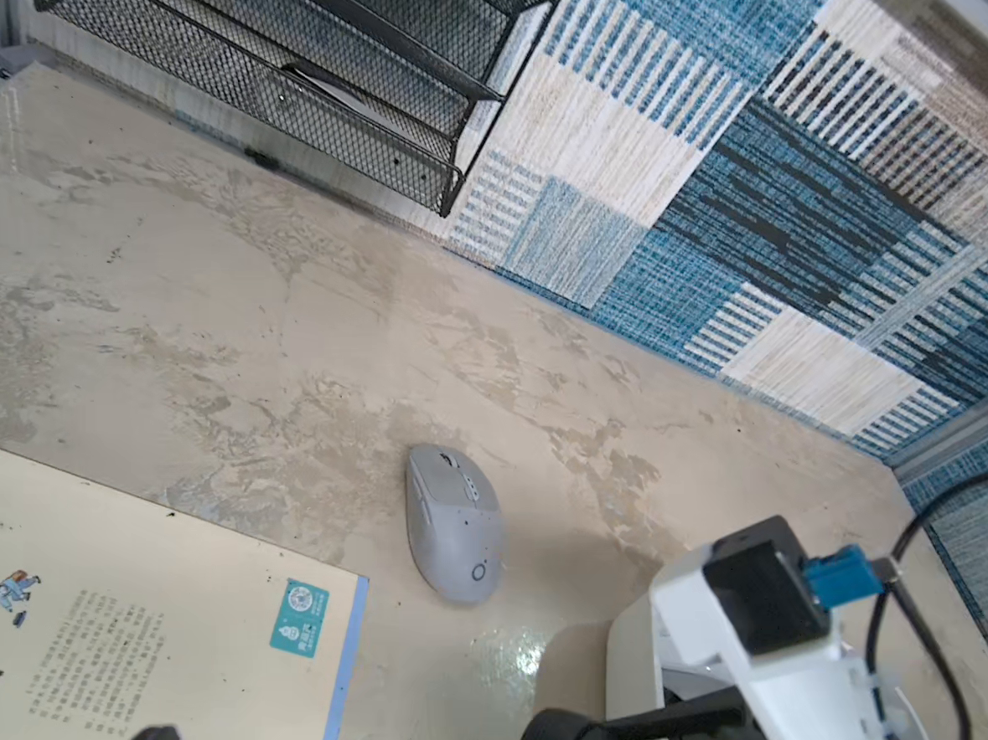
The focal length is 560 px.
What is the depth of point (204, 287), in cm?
42.2
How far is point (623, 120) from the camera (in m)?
0.55
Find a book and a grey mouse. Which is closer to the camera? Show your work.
Book: at (22, 644), depth ≈ 25.0 cm
Grey mouse: at (455, 526), depth ≈ 35.2 cm
Depths: 25.0 < 35.2
Closer to the camera: book
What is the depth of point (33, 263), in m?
0.37
